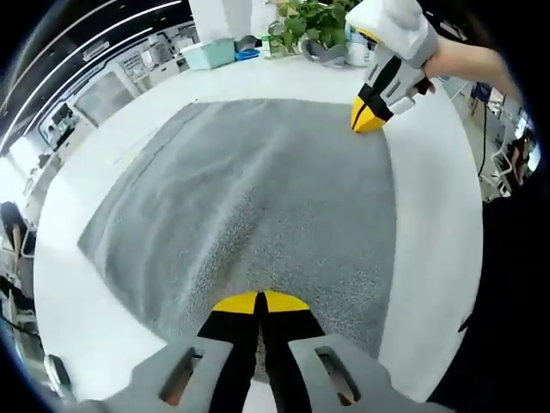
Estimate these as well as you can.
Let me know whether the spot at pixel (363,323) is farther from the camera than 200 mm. No
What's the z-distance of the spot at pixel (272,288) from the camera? 11.5 cm
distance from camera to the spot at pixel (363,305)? 9.8 cm
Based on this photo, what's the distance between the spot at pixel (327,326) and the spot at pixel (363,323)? 2.5 cm
